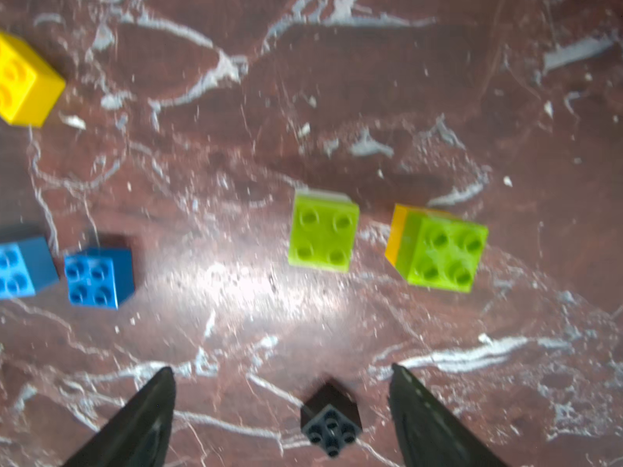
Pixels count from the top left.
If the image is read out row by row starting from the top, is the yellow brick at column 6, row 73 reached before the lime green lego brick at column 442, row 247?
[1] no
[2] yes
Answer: [2] yes
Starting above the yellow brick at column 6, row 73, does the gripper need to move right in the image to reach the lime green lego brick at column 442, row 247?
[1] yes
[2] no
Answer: [1] yes
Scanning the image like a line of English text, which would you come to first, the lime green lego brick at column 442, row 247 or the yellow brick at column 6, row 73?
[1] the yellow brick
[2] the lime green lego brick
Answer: [1] the yellow brick
